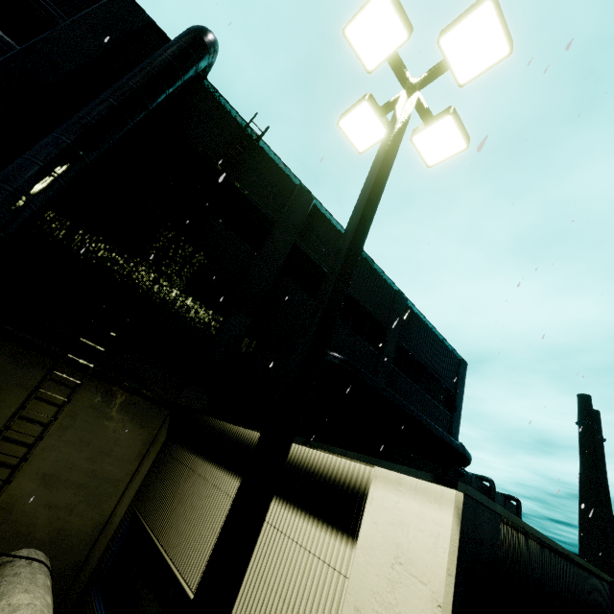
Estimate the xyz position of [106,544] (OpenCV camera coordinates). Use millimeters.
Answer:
(-4810, 5683, 7348)

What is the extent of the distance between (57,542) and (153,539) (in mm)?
2794

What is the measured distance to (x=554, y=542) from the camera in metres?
4.04

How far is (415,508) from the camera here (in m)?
2.96

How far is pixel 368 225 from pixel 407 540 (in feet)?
10.0

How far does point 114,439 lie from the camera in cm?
793

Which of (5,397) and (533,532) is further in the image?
(5,397)

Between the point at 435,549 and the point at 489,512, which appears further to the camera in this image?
the point at 489,512

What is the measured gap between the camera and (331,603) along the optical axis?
3215 millimetres

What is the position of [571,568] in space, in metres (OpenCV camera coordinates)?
(4.50, 4.45, 5.23)

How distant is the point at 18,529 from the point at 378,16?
37.4ft

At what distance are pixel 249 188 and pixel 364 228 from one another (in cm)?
986

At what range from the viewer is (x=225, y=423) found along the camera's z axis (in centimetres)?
673

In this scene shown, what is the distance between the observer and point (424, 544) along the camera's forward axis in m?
2.75

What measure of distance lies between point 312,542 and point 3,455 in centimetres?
721

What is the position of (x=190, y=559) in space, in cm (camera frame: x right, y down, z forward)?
(-192, 417, 507)

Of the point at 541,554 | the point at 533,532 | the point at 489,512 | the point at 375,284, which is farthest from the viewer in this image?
the point at 375,284

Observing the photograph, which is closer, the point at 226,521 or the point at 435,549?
the point at 226,521

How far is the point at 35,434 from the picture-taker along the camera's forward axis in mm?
6977

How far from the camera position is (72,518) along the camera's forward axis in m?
7.18

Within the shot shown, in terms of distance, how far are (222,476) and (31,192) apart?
6.95 m

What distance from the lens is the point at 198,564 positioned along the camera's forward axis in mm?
4879

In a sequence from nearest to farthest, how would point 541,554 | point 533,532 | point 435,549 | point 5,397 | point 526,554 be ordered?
point 435,549 < point 533,532 < point 526,554 < point 541,554 < point 5,397
